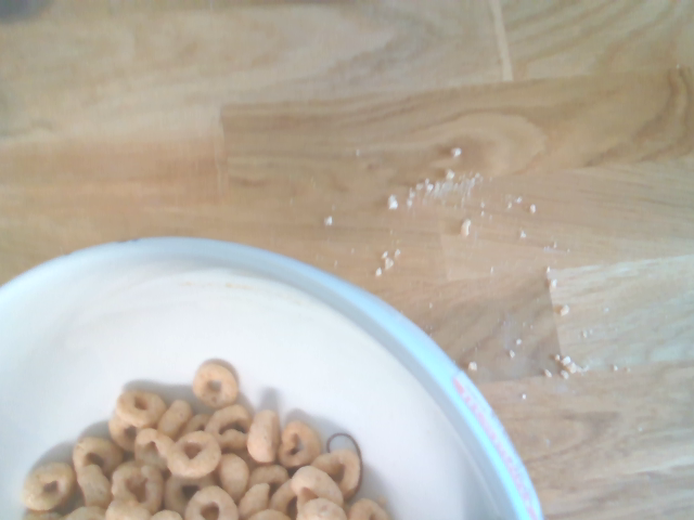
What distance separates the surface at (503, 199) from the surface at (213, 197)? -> Roughly 0.141 metres.
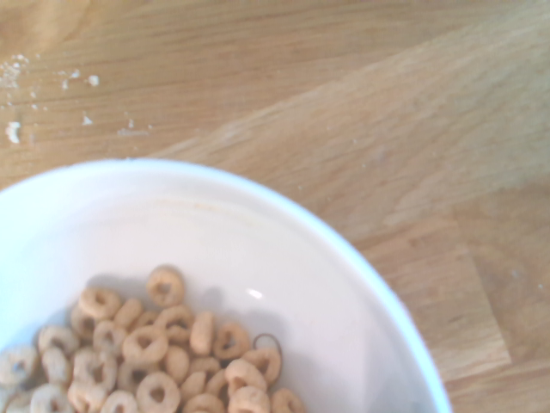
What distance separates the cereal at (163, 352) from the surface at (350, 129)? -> Roughly 0.089 metres.
